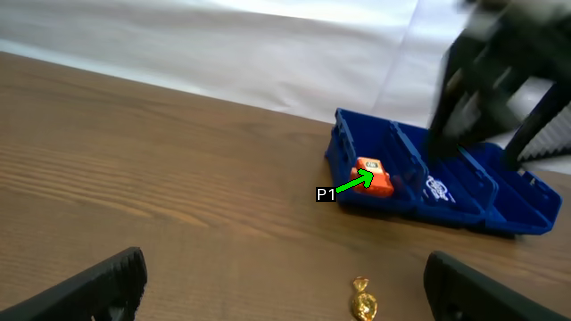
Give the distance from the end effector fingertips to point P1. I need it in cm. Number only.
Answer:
32.3
